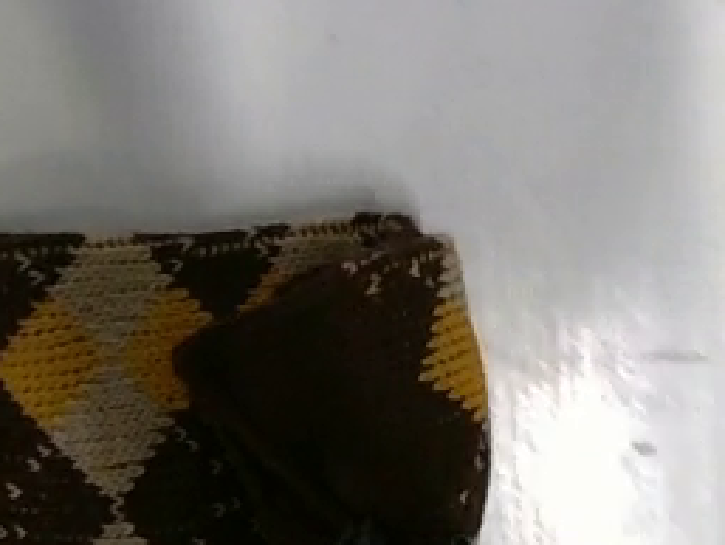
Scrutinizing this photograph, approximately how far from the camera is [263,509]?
5.84 inches

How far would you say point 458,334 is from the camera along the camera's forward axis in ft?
0.467

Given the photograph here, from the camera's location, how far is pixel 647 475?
6.55 inches

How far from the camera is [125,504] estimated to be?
149mm

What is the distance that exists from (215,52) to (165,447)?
0.054 meters

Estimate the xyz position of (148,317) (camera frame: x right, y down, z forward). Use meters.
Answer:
(-0.028, 0.006, 0.149)

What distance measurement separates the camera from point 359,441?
5.50 inches

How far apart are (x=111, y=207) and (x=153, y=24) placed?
25 millimetres

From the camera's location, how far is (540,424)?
165mm

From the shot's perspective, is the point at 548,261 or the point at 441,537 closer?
the point at 441,537

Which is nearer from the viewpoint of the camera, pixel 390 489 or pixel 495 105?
pixel 390 489

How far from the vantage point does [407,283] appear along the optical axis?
0.141 metres

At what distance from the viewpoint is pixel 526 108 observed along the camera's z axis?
0.529 feet

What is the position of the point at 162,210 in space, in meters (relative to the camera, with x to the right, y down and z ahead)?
(-0.027, -0.008, 0.159)

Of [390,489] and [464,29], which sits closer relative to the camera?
[390,489]

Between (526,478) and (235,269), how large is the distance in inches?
2.13

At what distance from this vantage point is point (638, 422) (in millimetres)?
166

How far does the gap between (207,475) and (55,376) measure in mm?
24

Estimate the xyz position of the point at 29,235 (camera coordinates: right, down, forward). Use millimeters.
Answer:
(-44, -4, 154)

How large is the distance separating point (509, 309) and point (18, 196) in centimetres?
7.0

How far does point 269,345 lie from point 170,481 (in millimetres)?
25
